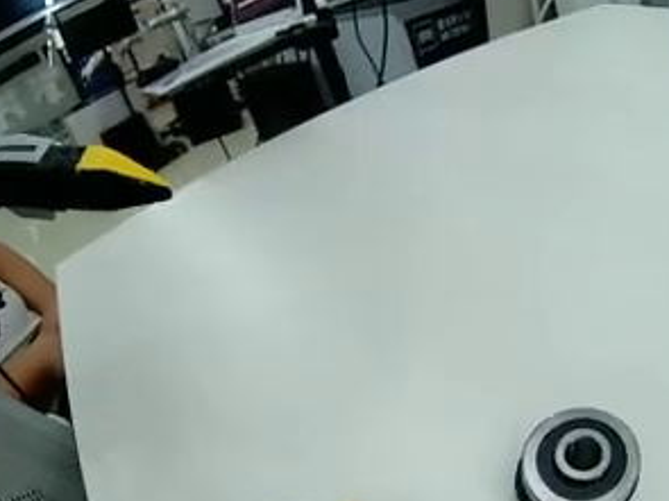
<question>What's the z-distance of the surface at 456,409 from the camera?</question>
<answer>Approx. 185mm</answer>
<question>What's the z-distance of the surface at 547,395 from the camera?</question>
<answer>Approx. 175mm</answer>
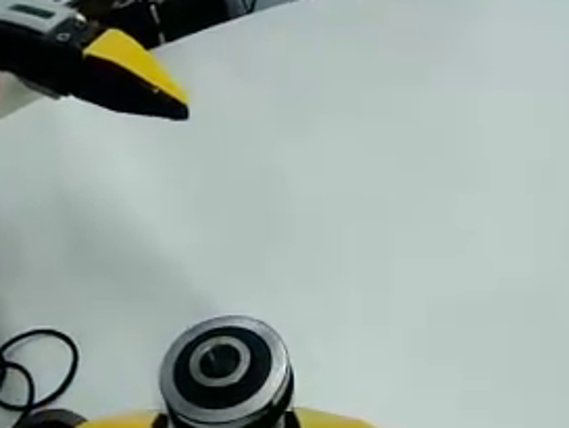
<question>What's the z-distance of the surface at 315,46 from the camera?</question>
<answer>Approx. 429mm</answer>
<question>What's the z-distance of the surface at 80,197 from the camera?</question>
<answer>Approx. 263mm</answer>
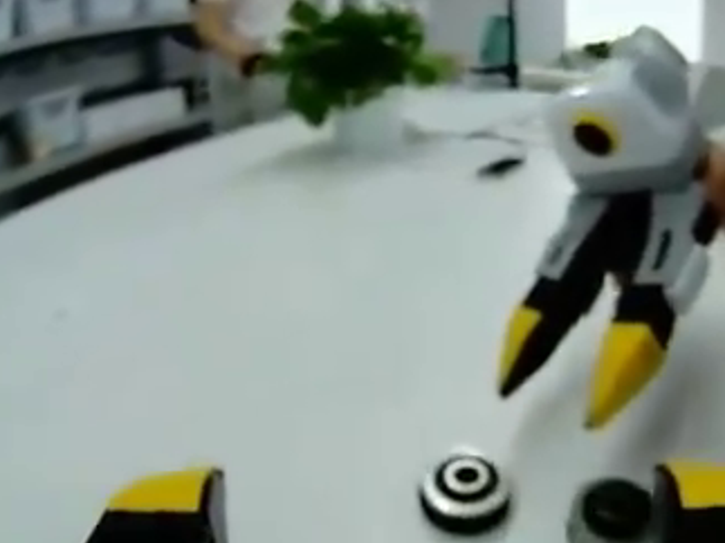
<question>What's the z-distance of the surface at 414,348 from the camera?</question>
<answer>Approx. 330mm</answer>
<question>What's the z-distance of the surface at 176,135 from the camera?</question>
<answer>Approx. 2746mm</answer>
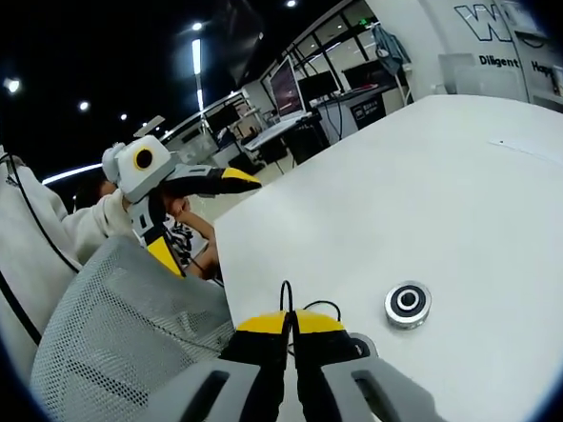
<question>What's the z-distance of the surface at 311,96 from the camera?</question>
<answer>Approx. 2436mm</answer>
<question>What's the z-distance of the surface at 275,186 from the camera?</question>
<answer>Approx. 545mm</answer>
